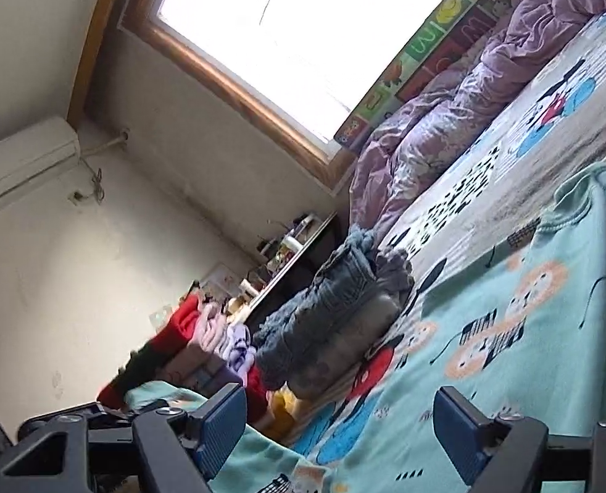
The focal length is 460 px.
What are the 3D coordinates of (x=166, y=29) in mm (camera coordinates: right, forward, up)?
(-744, 2208, 1172)

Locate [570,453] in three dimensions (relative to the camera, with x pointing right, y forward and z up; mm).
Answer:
(55, 76, -42)

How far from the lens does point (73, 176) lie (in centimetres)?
238.4

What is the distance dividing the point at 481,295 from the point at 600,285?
0.19 meters

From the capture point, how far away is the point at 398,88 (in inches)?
68.77

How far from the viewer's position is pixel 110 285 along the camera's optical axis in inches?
83.78

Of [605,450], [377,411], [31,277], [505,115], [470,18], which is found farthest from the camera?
[31,277]

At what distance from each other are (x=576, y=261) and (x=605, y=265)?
38mm

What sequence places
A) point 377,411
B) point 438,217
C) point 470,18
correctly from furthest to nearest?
point 470,18
point 438,217
point 377,411

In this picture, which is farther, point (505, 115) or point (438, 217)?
point (505, 115)

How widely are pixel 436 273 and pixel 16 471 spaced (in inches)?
22.62

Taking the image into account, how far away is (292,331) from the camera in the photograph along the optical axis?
24.66 inches

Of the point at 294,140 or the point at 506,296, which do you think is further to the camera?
the point at 294,140

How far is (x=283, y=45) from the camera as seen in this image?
197.7 centimetres

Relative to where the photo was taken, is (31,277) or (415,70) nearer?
(415,70)

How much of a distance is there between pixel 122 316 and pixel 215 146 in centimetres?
98.5

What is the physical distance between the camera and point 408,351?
0.44m

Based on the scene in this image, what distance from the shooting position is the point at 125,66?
93.96 inches

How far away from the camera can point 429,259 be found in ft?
2.27

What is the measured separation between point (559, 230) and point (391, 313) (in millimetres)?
319

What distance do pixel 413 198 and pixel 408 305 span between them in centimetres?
96.3

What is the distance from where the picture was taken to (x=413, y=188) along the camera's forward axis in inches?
58.99

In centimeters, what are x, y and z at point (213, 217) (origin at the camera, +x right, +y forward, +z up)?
(-51.4, 261.7, 16.8)
